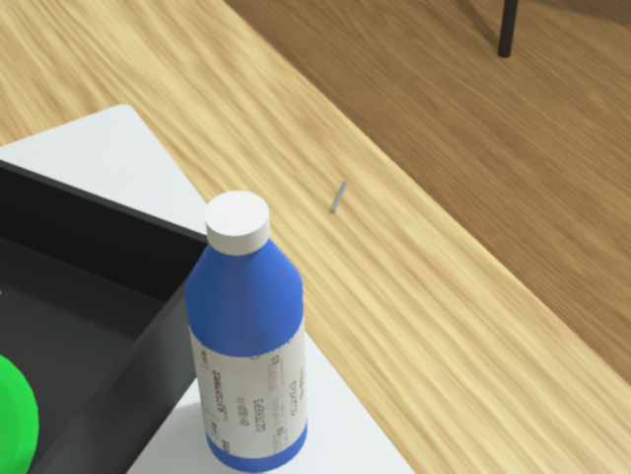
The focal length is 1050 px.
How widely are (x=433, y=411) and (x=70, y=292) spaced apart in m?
0.249

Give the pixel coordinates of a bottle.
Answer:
(247,339)

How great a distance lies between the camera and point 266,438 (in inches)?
22.46

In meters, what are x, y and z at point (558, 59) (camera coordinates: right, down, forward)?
(0.513, -0.373, 2.213)

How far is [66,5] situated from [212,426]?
0.503 m

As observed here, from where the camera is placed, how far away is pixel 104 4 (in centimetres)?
93.7

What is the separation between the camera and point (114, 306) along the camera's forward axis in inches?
26.70

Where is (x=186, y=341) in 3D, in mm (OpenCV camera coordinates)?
(-75, 61, 610)

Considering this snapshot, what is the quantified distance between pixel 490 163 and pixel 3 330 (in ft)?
4.704

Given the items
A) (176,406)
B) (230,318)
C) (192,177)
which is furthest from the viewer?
(192,177)

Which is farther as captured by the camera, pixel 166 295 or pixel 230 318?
pixel 166 295

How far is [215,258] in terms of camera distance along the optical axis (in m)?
0.498

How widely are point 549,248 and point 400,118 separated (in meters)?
0.435

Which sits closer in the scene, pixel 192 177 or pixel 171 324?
pixel 171 324

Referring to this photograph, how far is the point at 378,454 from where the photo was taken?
0.600 meters

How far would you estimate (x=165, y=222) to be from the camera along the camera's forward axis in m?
0.629

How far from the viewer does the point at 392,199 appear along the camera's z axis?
75.1 centimetres

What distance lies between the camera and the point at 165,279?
0.663 meters
